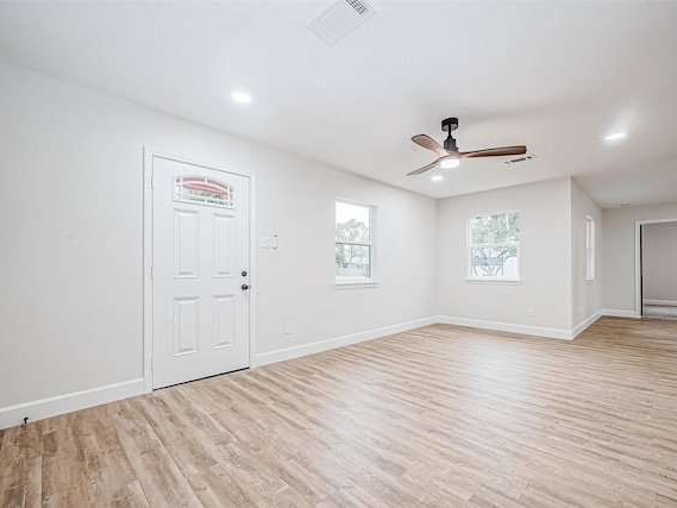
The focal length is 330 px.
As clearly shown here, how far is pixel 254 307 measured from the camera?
12.4 ft

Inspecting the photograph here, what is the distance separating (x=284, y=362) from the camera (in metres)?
4.01

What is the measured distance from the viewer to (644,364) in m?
3.84

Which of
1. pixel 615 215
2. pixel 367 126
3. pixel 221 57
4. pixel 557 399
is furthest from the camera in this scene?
pixel 615 215

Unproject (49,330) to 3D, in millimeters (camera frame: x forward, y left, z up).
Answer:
(2574, 2212, -582)

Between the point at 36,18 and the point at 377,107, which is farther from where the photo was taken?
the point at 377,107

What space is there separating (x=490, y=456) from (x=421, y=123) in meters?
2.86

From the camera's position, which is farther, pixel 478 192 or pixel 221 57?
pixel 478 192

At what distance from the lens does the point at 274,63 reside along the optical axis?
2.38 meters

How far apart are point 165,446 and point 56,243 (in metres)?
1.78

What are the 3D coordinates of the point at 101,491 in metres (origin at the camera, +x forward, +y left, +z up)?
(1.73, 1.22, -1.23)

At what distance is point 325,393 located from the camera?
3031 mm

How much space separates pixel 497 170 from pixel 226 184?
381cm

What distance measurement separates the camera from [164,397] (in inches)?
115

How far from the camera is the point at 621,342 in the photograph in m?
5.04

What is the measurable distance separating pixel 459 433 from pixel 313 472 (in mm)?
1068

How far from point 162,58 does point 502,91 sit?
261 centimetres

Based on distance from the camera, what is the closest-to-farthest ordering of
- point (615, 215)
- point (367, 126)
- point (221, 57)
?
point (221, 57) < point (367, 126) < point (615, 215)

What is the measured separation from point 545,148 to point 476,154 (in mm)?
1377

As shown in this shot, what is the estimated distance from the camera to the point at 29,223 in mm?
2513

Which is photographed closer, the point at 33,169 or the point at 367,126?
the point at 33,169

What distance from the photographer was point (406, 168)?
4.76 meters

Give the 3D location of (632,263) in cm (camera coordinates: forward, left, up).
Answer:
(744, -676, -21)
